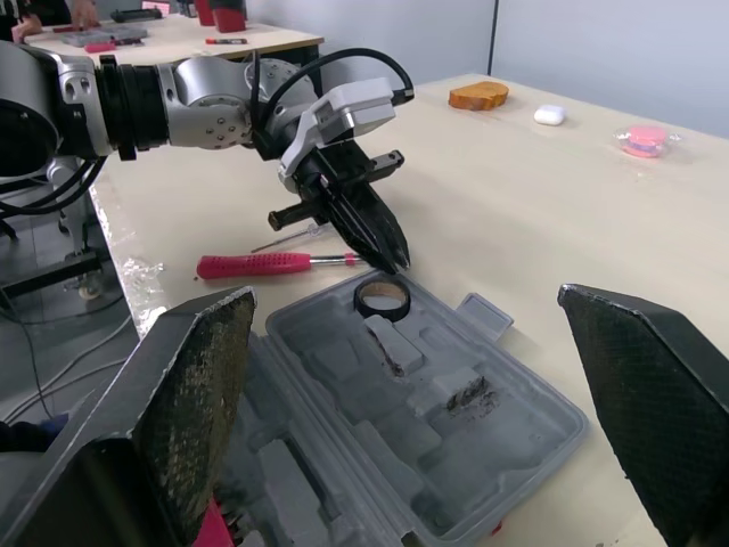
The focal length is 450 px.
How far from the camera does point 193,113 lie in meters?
0.325

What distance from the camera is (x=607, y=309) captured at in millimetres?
83

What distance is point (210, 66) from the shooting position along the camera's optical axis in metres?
0.327

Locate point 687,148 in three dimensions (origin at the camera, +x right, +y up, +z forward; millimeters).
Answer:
(451, 173, 613)

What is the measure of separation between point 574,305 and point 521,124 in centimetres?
70.8

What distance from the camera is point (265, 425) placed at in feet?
0.873

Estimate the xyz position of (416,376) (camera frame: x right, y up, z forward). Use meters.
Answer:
(0.035, -0.069, 0.296)

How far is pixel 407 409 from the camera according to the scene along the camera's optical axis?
0.905ft

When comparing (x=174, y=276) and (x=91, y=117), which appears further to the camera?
(x=174, y=276)

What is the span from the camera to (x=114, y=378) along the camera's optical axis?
62 mm

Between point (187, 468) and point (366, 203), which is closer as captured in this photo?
point (187, 468)

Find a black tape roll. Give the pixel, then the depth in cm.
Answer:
(383,300), 35.4 cm

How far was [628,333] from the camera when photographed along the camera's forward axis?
7.6 centimetres

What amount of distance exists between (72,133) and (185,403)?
0.310 meters

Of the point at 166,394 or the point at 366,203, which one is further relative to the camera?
the point at 366,203

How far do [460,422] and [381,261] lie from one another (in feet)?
0.422

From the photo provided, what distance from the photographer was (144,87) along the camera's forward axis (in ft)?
1.030

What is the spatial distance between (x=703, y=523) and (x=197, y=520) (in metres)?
0.074
